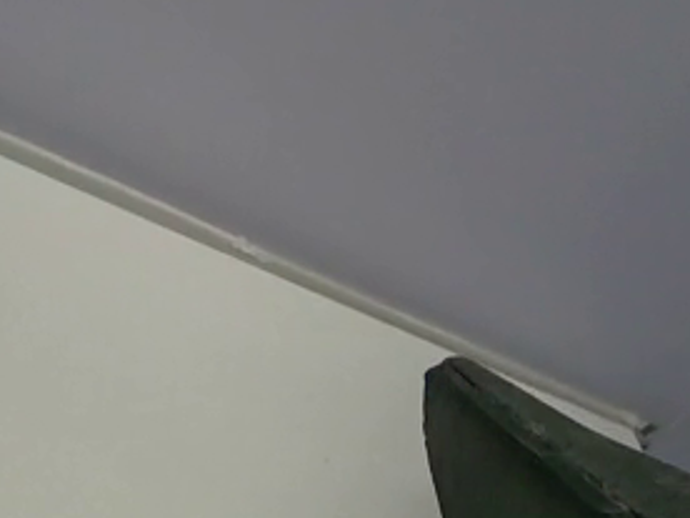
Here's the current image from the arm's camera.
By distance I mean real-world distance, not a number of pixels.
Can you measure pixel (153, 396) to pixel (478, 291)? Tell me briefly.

Just about 16.6 in.

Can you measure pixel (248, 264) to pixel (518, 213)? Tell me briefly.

Just about 9.8 in.

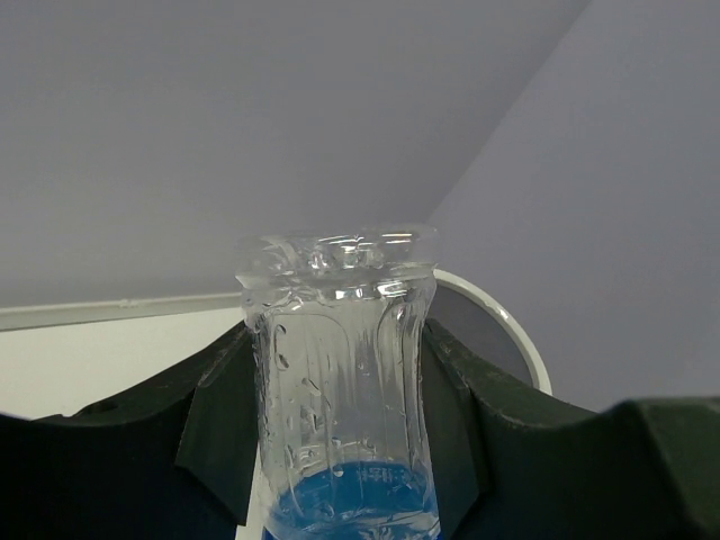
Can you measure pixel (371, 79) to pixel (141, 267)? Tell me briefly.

Just about 17.2 in.

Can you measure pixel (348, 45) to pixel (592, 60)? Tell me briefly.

Just about 16.0 in.

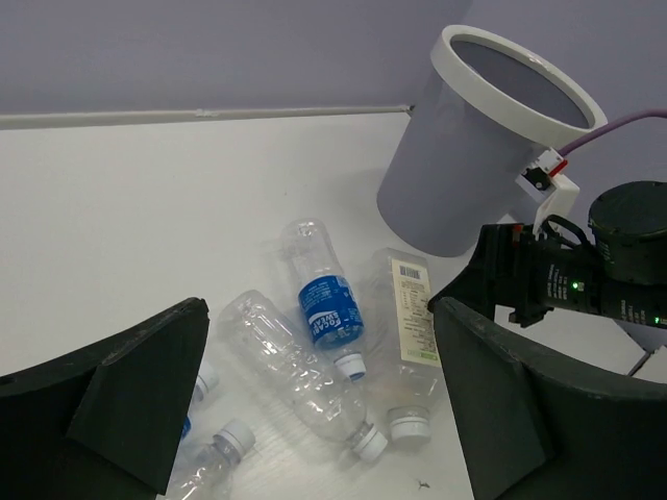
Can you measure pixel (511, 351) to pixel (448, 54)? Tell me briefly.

Just about 19.7 in.

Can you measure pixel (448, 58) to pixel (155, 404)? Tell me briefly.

Just about 20.4 in.

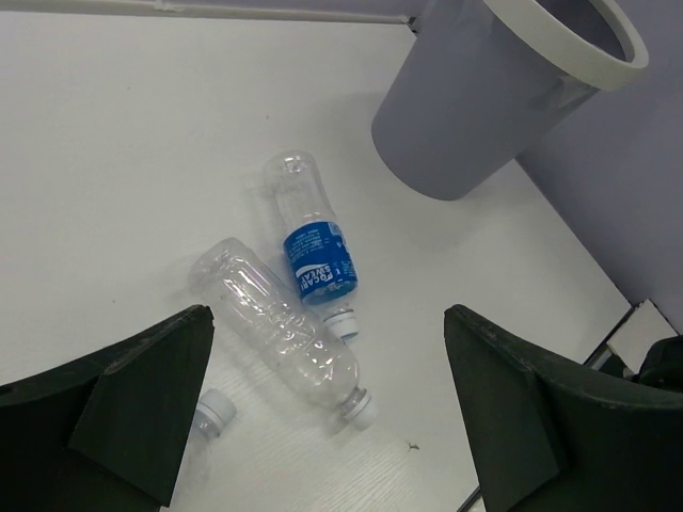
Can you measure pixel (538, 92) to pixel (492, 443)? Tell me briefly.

Just about 17.8 in.

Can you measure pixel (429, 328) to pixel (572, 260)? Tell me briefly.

Just about 14.2 in.

